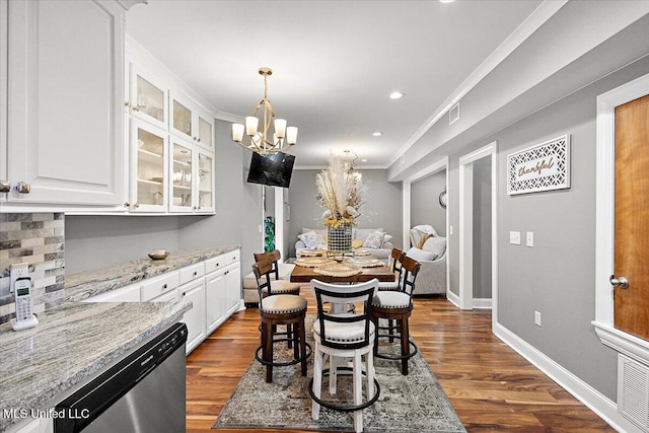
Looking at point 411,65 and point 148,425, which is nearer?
point 148,425

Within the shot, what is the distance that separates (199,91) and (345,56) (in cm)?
175

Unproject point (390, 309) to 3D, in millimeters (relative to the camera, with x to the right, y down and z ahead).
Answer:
(528, 742, 2557)

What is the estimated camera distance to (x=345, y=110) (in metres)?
4.08

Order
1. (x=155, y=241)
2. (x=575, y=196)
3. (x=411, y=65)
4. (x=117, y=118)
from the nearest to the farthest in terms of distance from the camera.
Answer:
1. (x=117, y=118)
2. (x=575, y=196)
3. (x=411, y=65)
4. (x=155, y=241)

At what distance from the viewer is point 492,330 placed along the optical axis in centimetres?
366

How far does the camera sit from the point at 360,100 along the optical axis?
3.76 metres

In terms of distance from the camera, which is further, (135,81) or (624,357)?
(135,81)

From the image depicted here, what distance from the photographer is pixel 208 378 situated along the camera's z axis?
262 centimetres

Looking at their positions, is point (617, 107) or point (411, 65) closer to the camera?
point (617, 107)

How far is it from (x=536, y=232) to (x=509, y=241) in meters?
0.47

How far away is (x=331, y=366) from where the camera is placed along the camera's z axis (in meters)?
2.32

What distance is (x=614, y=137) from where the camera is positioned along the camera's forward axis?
1987 mm

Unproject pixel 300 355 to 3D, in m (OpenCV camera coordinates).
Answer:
(-0.21, 1.20, 2.78)

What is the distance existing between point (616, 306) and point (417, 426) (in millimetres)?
1430

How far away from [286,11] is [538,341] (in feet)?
10.8

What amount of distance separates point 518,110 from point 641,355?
195 cm

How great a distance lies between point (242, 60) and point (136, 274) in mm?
1922

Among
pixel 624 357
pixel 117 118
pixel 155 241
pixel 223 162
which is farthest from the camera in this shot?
pixel 223 162

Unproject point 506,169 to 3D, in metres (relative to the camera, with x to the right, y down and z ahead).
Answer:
(1.88, -0.48, 3.32)

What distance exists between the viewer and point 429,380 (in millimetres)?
2564

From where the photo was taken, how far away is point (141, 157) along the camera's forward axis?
9.00 ft

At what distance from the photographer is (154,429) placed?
3.73ft
